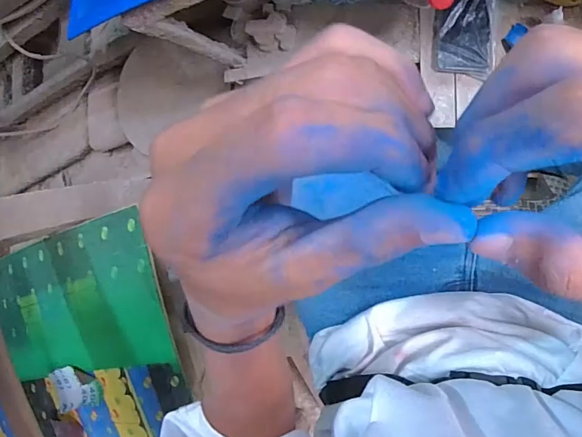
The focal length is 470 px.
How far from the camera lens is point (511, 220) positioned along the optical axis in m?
0.099

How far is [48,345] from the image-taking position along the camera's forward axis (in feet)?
1.700

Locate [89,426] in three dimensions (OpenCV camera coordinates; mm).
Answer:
(-274, 236, 512)

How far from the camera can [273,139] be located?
0.089 m

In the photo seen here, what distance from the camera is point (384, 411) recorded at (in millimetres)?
268

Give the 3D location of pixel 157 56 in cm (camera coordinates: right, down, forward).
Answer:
(-33.4, -38.5, 102.7)

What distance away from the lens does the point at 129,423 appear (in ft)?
1.589

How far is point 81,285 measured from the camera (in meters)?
0.480

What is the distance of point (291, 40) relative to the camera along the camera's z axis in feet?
2.367

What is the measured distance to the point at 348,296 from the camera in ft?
1.540

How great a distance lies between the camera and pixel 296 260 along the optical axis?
12.5 centimetres
